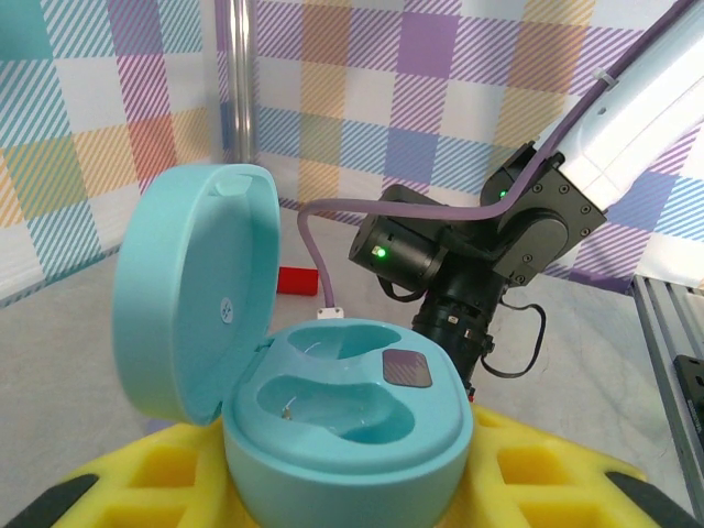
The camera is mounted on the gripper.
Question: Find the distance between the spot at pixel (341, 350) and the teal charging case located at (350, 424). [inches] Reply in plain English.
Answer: distance from the spot at pixel (341, 350) to the teal charging case located at (350, 424) is roughly 1.1 in

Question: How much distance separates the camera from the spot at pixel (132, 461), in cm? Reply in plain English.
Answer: The spot at pixel (132, 461) sits 6.3 cm from the camera.

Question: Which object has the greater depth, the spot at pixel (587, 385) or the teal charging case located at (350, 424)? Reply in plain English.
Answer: In terms of distance to the camera, between the spot at pixel (587, 385) and the teal charging case located at (350, 424) the larger belongs to the spot at pixel (587, 385).

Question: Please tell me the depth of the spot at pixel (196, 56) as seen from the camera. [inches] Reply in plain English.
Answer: The distance between the lens and the spot at pixel (196, 56) is 28.1 in.

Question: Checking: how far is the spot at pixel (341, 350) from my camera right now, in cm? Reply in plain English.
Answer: The spot at pixel (341, 350) sits 9.7 cm from the camera.

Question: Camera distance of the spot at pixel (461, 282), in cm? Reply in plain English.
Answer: Relative to the camera, the spot at pixel (461, 282) sits at a depth of 33.3 cm.

